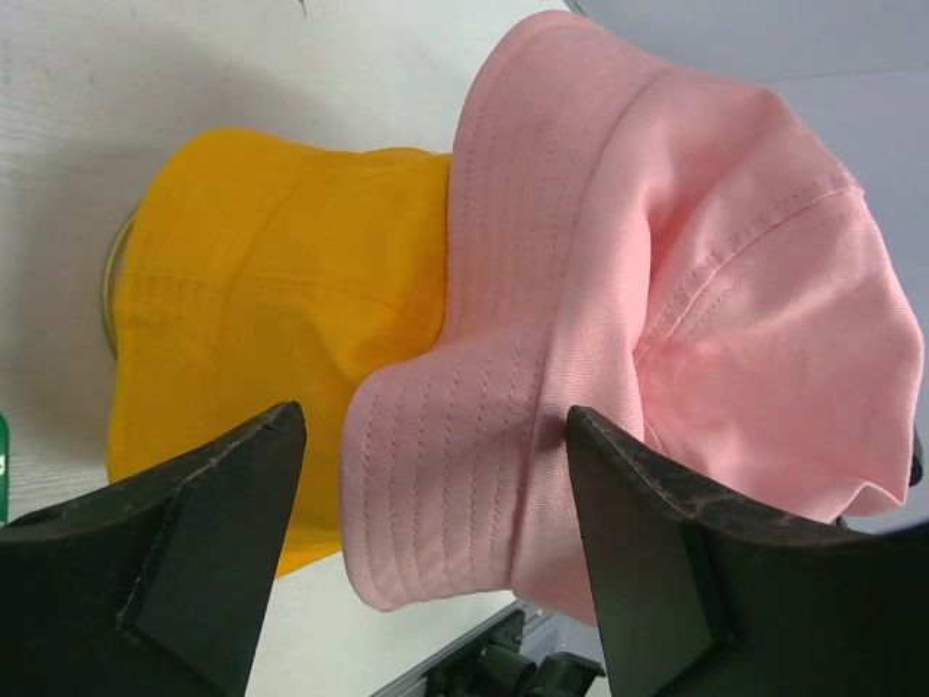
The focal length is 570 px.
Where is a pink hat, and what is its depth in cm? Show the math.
Location: (669, 265)
Edge pixels: (447, 301), (907, 475)
Span in pixels = sqrt((907 - 447)**2 + (475 - 301)**2) = 492 px
Real span ~ 14.3 cm
Depth = focal length * real span / span in pixels = 570 * 14.3 / 492 = 16.6 cm
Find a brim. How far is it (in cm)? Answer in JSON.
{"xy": [446, 424], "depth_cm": 15.7}
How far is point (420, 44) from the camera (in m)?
0.44
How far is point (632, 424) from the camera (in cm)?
15.3
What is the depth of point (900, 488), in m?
0.16
